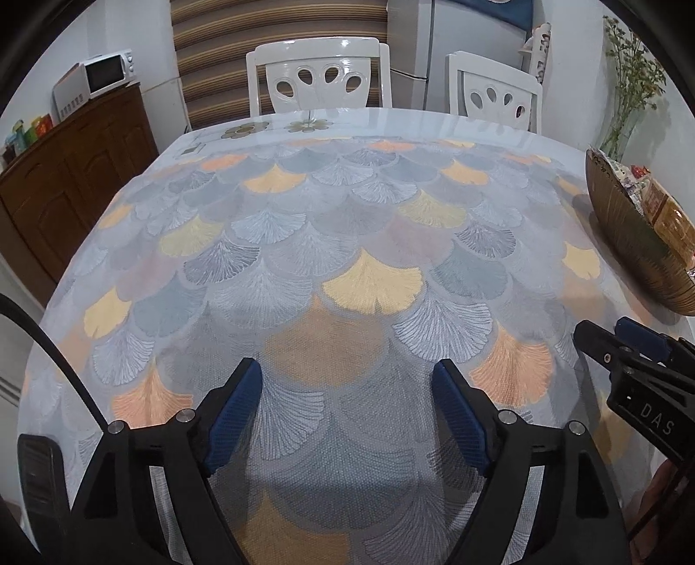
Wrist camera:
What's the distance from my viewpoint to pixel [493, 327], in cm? Approx. 13.1 cm.
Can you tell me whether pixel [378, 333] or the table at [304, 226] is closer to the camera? Pixel [378, 333].
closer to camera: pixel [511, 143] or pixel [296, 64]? Pixel [511, 143].
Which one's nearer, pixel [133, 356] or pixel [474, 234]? Pixel [133, 356].
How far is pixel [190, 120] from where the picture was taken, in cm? Approx. 127.1 cm.
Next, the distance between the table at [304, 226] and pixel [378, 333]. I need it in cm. Approx. 9.4 cm.
